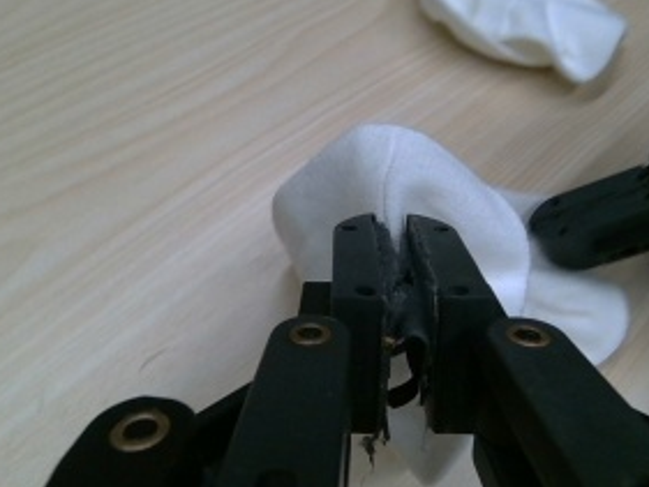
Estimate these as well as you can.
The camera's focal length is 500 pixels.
Prompt: closest to cam between the surface at (227,231) and the surface at (61,5)? Answer in a sentence.
Response: Looking at the surface at (227,231) and the surface at (61,5), what sits nearer the lens is the surface at (227,231).

Prompt: closest to cam between the surface at (627,137) and the surface at (255,234)? Answer in a sentence.
Response: Looking at the surface at (627,137) and the surface at (255,234), what sits nearer the lens is the surface at (255,234).

Prompt: closest to cam between the surface at (88,201) and the surface at (121,70)? Answer in a sentence.
Response: Looking at the surface at (88,201) and the surface at (121,70), what sits nearer the lens is the surface at (88,201).

Prompt: Depth reading at the surface at (169,298) in m? Tell me briefly.
Response: The depth of the surface at (169,298) is 0.167 m.

